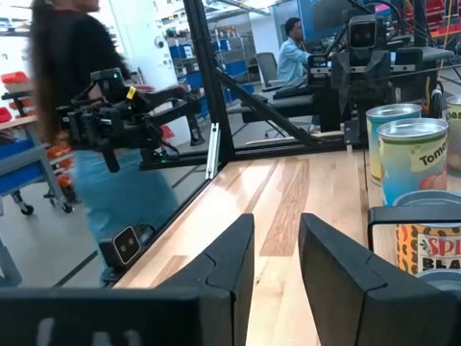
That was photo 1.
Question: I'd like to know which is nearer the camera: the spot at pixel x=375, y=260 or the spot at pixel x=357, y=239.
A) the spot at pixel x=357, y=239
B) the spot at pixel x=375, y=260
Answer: B

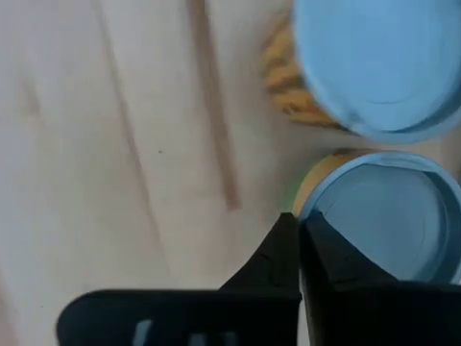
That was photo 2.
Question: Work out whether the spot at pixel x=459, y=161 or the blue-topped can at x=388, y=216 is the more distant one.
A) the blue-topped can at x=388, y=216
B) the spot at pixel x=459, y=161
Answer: B

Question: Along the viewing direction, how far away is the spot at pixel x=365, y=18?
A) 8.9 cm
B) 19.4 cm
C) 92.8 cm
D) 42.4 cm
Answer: A

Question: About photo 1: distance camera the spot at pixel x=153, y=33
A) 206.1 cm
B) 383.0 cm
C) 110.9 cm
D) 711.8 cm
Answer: B

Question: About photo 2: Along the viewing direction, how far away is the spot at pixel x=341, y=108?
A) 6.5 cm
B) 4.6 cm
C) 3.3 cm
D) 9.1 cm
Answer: D

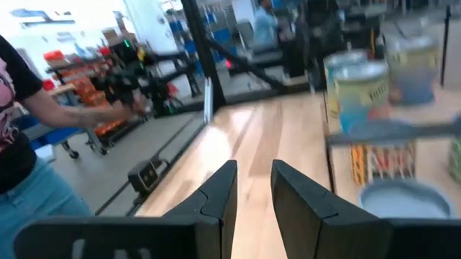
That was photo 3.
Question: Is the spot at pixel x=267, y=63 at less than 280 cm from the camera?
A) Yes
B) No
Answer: A

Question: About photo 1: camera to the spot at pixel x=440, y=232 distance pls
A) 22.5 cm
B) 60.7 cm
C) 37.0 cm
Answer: A

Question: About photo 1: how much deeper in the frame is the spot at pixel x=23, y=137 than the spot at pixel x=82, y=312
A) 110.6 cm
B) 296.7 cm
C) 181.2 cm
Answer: B

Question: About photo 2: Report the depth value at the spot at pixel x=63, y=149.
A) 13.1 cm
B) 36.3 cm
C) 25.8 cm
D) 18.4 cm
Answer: D

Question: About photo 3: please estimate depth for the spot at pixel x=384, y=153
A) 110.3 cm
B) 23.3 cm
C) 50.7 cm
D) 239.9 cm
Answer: B

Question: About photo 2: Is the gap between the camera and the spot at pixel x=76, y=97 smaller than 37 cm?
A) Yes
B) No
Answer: A

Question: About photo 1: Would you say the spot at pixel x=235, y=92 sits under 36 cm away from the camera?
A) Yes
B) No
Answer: B

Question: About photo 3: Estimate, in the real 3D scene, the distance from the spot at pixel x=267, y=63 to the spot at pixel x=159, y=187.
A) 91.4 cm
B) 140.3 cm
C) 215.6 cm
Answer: A

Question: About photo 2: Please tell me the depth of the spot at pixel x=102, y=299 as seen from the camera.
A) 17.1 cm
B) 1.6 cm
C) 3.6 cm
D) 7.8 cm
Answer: C

